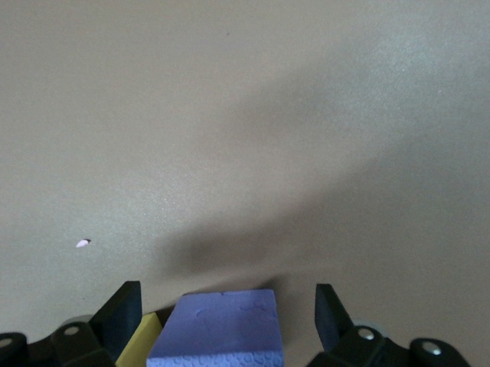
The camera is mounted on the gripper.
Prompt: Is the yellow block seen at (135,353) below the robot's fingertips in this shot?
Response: yes

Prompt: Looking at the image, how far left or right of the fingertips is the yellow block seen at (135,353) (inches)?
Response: 1.9 left

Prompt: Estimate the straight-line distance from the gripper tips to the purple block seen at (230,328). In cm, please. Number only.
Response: 2.1

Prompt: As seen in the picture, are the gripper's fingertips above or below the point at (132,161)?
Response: below

